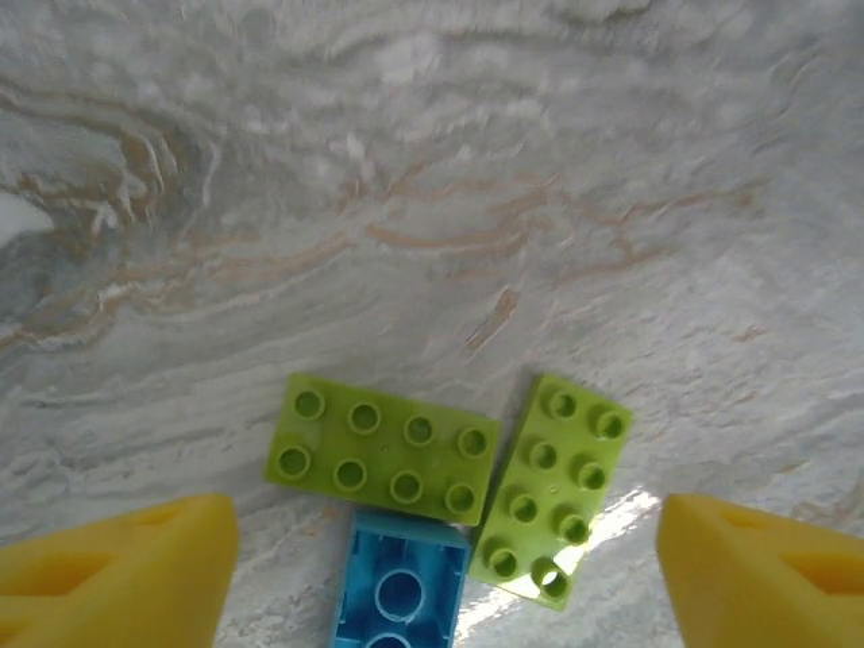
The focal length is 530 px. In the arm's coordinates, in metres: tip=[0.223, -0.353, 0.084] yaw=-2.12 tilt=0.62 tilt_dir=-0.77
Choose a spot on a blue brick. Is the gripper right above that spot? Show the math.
Blue brick: pixel (396, 594)
Spot straight below the gripper: (413, 479)
Error right in the image ≈ -0.005 m
Error up in the image ≈ -0.029 m
Image right, in the arm's axes = (cos(yaw), sin(yaw)) = (cos(-2.12), sin(-2.12)) = (-0.522, -0.853)
Image up, in the arm's axes = (-sin(yaw), cos(yaw)) = (0.853, -0.522)
Move = error right × image right + error up × image up = -0.005 × (-0.522, -0.853) + (-0.029) × (0.853, -0.522) = (-0.022, 0.019) m
Goal = tip + move = (0.223, -0.353) + (-0.022, 0.019) = (0.201, -0.334) m
Length of the move = √((-0.022)² + 0.019²) = 0.029 m
Lined up (within 0.02 m)? 0.029 ≥ 0.02, so no
